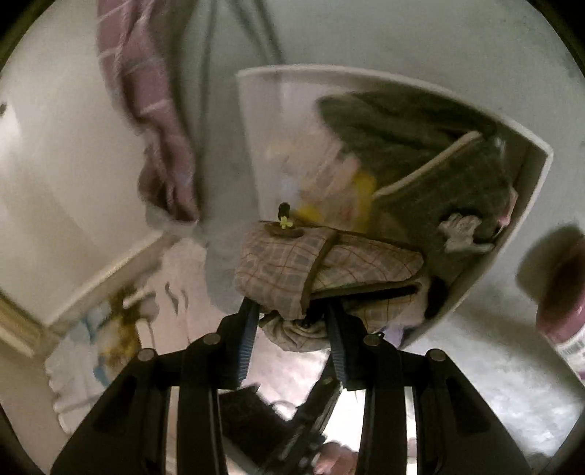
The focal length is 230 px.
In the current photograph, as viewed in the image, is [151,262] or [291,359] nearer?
[291,359]

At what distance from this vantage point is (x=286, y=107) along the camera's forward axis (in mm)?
175

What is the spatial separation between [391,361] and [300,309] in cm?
4.8

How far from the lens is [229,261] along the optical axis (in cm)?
32.9

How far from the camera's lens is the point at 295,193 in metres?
0.214

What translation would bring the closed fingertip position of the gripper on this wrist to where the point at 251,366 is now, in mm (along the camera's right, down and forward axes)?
(-133, 394, 552)

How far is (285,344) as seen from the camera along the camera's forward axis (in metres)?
0.119

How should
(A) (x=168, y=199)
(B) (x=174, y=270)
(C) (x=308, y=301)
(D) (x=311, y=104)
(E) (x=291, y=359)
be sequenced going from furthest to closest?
(B) (x=174, y=270), (E) (x=291, y=359), (A) (x=168, y=199), (D) (x=311, y=104), (C) (x=308, y=301)

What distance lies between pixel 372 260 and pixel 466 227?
0.172 feet

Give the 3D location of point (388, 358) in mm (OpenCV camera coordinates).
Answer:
(34, 40, 64)

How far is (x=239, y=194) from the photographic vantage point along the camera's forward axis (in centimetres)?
22.9

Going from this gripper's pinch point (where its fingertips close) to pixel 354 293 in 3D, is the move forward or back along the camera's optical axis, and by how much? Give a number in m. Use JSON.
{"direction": "back", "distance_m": 0.025}

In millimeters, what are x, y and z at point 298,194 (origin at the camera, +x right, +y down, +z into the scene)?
(8, -44, 211)

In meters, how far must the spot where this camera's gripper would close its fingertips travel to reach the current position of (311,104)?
0.148

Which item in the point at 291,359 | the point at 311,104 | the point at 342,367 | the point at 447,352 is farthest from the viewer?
the point at 291,359

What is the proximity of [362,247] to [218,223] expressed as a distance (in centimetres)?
19.4

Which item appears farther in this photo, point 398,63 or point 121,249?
point 121,249

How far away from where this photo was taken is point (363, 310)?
11.3 centimetres

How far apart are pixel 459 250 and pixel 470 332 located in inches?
4.50

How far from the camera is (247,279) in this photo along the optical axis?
0.371 ft

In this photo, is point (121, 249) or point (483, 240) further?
point (121, 249)

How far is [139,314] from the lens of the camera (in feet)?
3.149

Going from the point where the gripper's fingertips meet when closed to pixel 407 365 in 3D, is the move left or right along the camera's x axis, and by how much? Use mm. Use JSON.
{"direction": "right", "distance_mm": 42}

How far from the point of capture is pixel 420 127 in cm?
7.3

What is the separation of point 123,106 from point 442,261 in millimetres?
277

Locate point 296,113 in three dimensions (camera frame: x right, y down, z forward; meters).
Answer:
(0.006, -0.109, 0.172)

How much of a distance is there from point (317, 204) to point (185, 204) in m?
0.149
